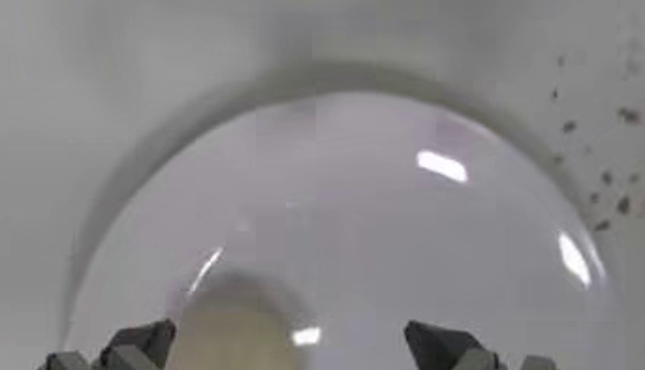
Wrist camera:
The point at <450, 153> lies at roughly 36 cm from the camera.
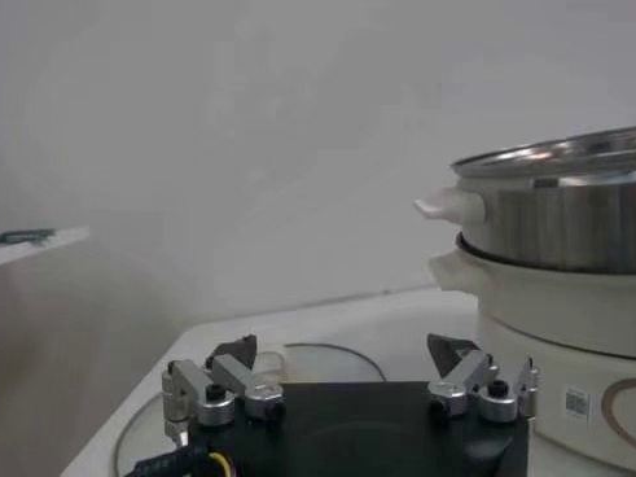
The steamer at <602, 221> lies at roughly 25 cm from the camera.
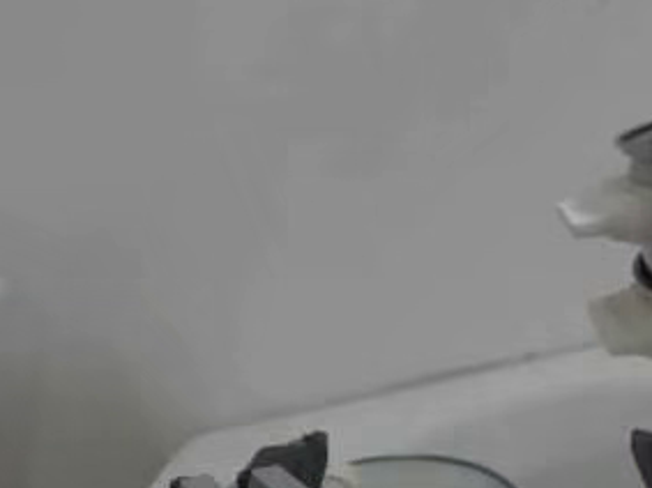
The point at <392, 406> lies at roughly 72 cm from the camera.
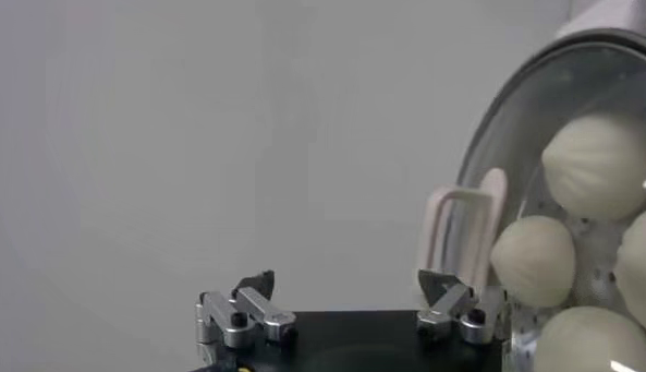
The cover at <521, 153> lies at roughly 35 cm from the camera.
